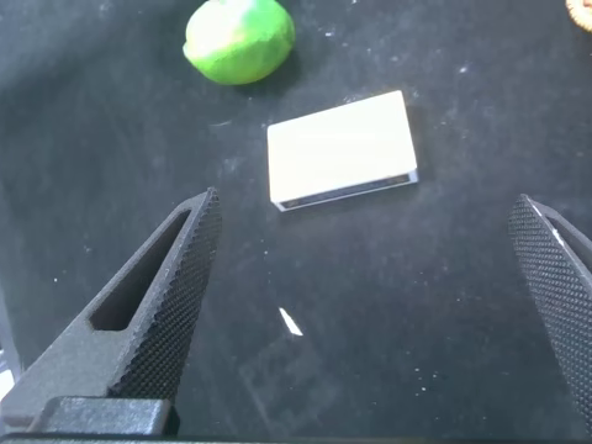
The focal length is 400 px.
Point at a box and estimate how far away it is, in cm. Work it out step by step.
Position in the image: (342, 148)
Opposite edges: (268, 166), (411, 135)
Apparent size = √((411 - 268)² + (166 - 135)²) = 146 px
True size ≈ 9.9 cm
Depth = focal length · true size / apparent size = 400 · 9.9 / 146 = 27.1 cm
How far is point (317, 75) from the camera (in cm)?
31.8
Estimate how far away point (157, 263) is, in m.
0.093
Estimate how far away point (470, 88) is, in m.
0.274
